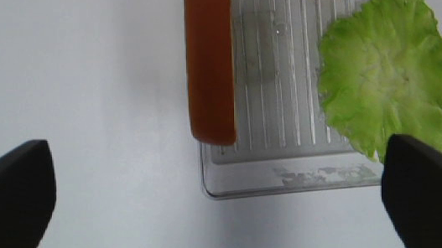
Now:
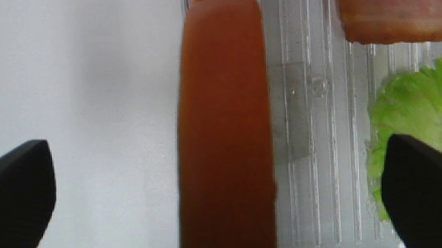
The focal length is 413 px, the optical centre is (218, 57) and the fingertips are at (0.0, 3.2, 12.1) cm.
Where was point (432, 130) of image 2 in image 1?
[361, 56]
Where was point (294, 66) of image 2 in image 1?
[263, 13]
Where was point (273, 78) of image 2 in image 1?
[248, 21]
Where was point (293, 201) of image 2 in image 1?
[265, 113]
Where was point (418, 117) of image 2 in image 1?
[352, 48]
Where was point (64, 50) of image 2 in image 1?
[101, 0]
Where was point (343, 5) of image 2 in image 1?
out of view
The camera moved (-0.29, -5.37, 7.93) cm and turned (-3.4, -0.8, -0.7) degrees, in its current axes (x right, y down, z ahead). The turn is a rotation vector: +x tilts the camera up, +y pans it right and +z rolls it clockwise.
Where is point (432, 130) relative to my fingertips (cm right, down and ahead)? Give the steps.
Same point in image 1: (361, 56)
Lens distortion: small
With the camera's turn undone = (361, 56) rotated by (3.4, 0.8, 0.7) degrees = (368, 33)
Disparity in y = 33 - 130 = -97 px
Pixels from centre = 33 - 57 = -24 px
Depth = (focal length · move down - pixels from centre · move ahead) / disparity = (413 · (-5.37) - (-24) · 7.93) / (-97) = (-2217.81 - (-190.32)) / (-97) = -2027.49 / (-97) = 20.9 cm
Right of the camera ≈ 10.7 cm
Down from the camera ≈ 3.6 cm
Offset = (right, down, depth) - fingertips = (10.7, 3.6, 20.9) - (0.0, 3.2, 12.1) = (10.7, 0.4, 8.8) cm
Would closing now pinch that exact spot? no
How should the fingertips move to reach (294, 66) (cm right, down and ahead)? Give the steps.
Same point in image 1: (263, 13)
Lens distortion: small
With the camera's turn undone = (263, 13) rotated by (3.4, 0.8, 0.7) degrees = (270, -11)
Disparity in y = -11 - 66 = -77 px
Pixels from centre = -11 - 57 = -68 px
Depth = (focal length · move down - pixels from centre · move ahead) / disparity = (413 · (-5.37) - (-68) · 7.93) / (-77) = (-2217.81 - (-539.24)) / (-77) = -1678.57 / (-77) = 21.8 cm
Right of the camera = (x - centre x) · depth / focal length = (294 - 218) · 21.8 / 413 = 4.0 cm
Down from the camera = (y - centre y) · depth / focal length = (66 - 57) · 21.8 / 413 = 0.5 cm
Offset = (right, down, depth) - fingertips = (4.0, 0.5, 21.8) - (0.0, 3.2, 12.1) = (4.0, -2.7, 9.7) cm
Would closing now pinch that exact spot? no
